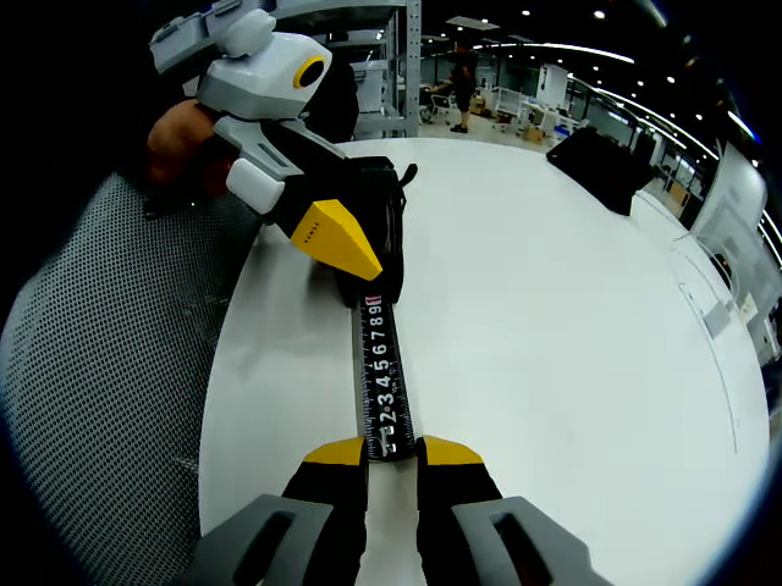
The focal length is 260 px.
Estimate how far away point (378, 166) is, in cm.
14.3
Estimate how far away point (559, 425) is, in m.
0.126
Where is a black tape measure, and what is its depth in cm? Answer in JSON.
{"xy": [384, 391], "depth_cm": 12.1}
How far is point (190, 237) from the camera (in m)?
0.176
